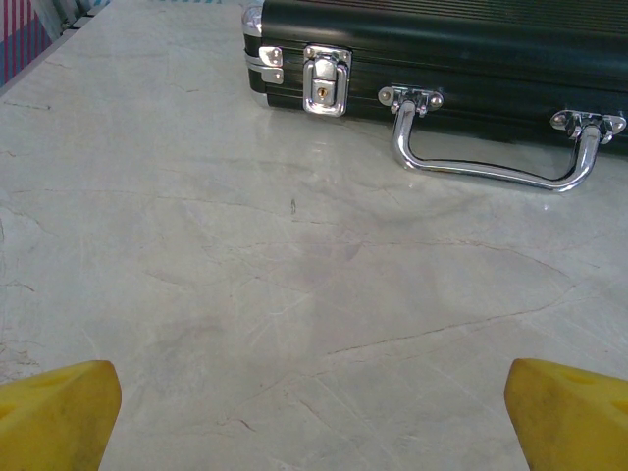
What distance separates the case @ x=533, y=69 from the camera?
1: 192 millimeters
2: 123 millimeters

1

What's the spacing between the jaw tips and the silver handle @ x=583, y=157?
1: 377 millimeters
2: 194 millimeters

2

How much left-right adjustment before the fingers are lined up with the case @ x=533, y=69?
1: left: 113 millimeters
2: right: 113 millimeters

2

